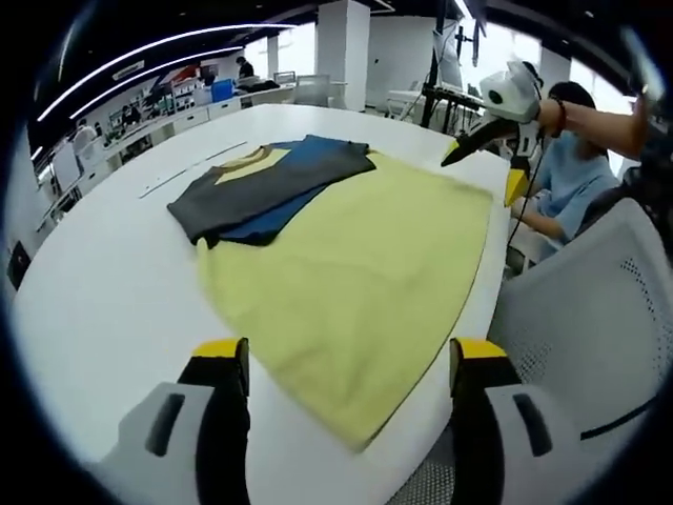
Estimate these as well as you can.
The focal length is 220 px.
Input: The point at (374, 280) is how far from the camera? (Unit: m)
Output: around 0.187 m
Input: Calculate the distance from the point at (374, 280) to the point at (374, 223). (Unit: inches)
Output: around 3.0 in
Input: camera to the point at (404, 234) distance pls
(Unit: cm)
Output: around 23.0 cm
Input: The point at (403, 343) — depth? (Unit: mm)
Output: around 146 mm
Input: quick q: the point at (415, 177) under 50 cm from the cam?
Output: yes
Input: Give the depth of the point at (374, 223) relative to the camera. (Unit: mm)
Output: around 240 mm
